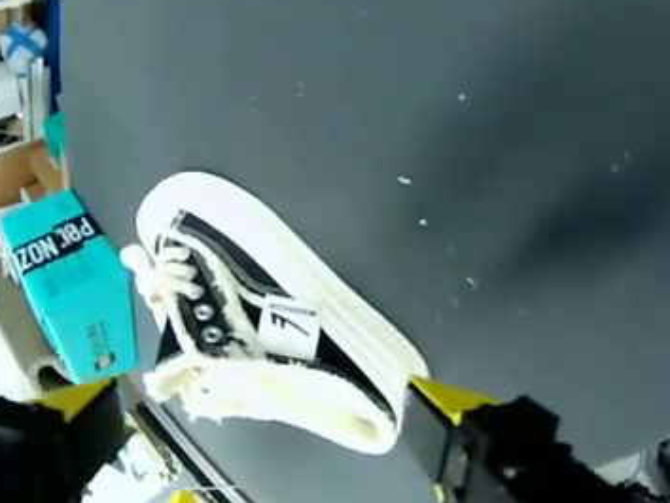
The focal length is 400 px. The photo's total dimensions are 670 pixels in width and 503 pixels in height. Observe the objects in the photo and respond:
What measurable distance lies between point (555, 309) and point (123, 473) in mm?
3315

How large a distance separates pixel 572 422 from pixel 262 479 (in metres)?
0.537

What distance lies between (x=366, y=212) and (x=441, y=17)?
11.3 centimetres

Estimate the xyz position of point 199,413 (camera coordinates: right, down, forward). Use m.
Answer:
(-0.091, 0.117, 0.254)

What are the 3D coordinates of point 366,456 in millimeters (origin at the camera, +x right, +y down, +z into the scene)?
(36, 191, 337)

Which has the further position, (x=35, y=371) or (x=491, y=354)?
(x=35, y=371)

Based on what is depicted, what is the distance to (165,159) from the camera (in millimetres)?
329

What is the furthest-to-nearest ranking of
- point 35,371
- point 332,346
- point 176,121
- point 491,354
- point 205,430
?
point 35,371 > point 205,430 > point 176,121 > point 332,346 > point 491,354

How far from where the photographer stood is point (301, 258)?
0.258 meters

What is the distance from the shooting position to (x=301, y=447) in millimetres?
414

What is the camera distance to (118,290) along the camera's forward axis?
525 mm

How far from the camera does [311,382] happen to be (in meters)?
0.216

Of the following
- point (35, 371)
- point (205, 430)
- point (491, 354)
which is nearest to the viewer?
point (491, 354)

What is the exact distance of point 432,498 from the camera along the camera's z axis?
304mm

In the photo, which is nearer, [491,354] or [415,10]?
[415,10]

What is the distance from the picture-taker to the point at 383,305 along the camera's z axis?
244 millimetres

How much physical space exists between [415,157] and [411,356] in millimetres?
121

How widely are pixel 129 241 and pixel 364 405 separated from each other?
39.6cm

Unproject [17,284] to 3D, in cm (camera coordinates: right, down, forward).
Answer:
(-175.1, 21.5, 170.1)

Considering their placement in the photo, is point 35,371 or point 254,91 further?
point 35,371

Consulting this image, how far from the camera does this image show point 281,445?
1.477 ft

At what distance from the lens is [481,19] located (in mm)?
137

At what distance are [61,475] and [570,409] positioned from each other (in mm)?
235
